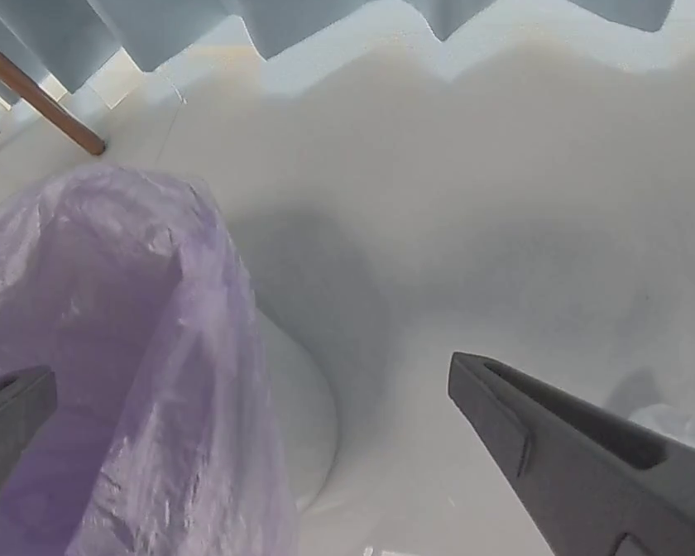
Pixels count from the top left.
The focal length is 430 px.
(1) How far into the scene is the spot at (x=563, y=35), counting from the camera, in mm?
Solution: It's about 433 millimeters away.
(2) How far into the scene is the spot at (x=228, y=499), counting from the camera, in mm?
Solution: It's about 129 millimeters away.
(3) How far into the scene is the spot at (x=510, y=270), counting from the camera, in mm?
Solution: It's about 373 millimeters away.
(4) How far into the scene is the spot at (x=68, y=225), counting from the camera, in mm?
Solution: It's about 189 millimeters away.
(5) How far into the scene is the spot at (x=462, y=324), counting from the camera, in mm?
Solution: It's about 369 millimeters away.
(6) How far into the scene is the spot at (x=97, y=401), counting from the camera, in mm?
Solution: It's about 235 millimeters away.
